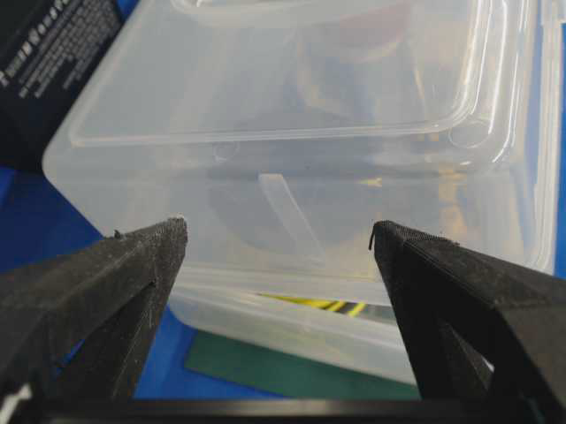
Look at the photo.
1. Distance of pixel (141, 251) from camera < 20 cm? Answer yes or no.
Yes
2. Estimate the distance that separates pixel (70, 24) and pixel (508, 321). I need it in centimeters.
30.9 cm
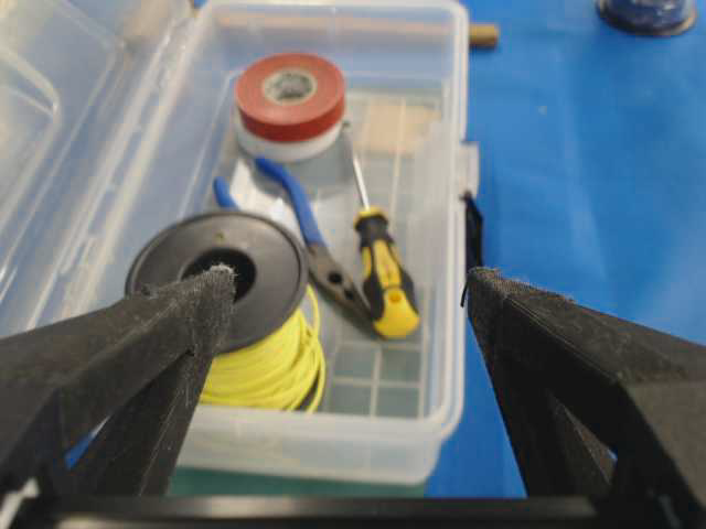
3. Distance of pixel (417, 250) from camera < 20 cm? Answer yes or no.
No
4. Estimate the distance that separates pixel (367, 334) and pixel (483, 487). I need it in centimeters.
10.3 cm
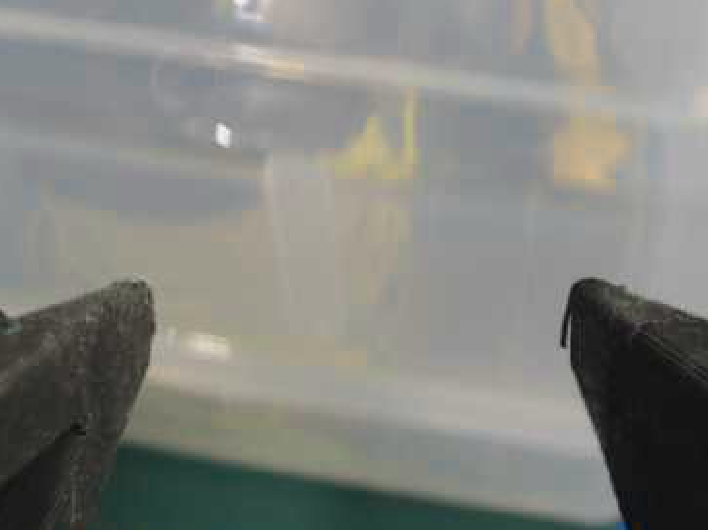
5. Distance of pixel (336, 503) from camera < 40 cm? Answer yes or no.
Yes
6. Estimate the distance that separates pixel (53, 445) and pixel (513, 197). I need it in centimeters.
19.0 cm
